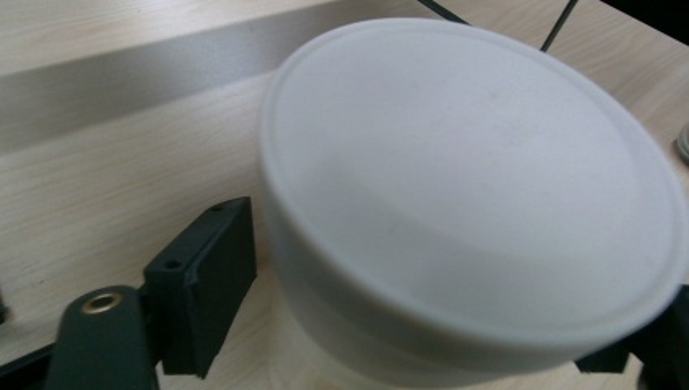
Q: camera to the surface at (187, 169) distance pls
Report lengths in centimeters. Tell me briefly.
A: The depth of the surface at (187, 169) is 19.3 centimeters.
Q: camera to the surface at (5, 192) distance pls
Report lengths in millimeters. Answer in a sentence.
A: From the viewpoint of this photo, the surface at (5, 192) is 169 millimeters away.
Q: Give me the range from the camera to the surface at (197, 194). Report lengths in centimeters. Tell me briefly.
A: The surface at (197, 194) sits 18.6 centimeters from the camera.
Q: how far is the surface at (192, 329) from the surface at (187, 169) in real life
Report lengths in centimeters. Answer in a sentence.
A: The vector from the surface at (187, 169) to the surface at (192, 329) has a length of 14.3 centimeters.
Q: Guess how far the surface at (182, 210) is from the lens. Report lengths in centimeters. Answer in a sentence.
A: Looking through the camera, the surface at (182, 210) is about 17.9 centimeters away.
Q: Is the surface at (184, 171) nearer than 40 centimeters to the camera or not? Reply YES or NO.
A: YES
